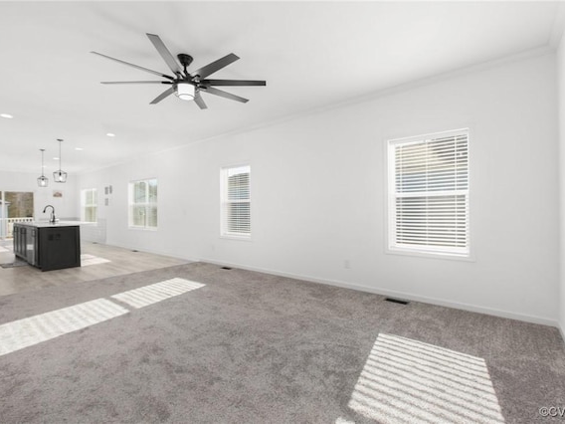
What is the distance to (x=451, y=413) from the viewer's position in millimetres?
1667

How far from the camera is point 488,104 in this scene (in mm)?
3137

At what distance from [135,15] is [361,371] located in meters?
3.27

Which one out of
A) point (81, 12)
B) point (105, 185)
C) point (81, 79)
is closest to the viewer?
point (81, 12)

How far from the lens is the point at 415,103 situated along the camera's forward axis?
3.64 metres

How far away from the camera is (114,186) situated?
9.14 metres

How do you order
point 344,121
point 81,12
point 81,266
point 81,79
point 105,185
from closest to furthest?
1. point 81,12
2. point 81,79
3. point 344,121
4. point 81,266
5. point 105,185

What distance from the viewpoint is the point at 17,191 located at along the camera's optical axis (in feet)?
34.5

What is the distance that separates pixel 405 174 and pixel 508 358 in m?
2.28

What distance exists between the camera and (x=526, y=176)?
2942mm

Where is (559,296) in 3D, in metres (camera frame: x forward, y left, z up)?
(2.77, -2.66, -0.81)

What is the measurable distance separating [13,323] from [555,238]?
5505mm

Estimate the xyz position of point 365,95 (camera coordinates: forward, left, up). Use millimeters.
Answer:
(3993, -1149, 1617)

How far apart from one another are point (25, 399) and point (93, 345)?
702mm

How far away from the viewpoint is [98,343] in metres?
2.53

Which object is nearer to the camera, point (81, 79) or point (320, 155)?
point (81, 79)

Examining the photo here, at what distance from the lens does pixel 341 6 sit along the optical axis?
228cm

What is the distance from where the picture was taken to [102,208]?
9.79 m

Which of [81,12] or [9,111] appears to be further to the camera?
[9,111]

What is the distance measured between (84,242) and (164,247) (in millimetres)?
5063

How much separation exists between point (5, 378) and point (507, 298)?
443 centimetres

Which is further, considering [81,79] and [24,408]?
[81,79]

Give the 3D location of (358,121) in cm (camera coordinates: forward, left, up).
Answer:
(413, -109, 129)
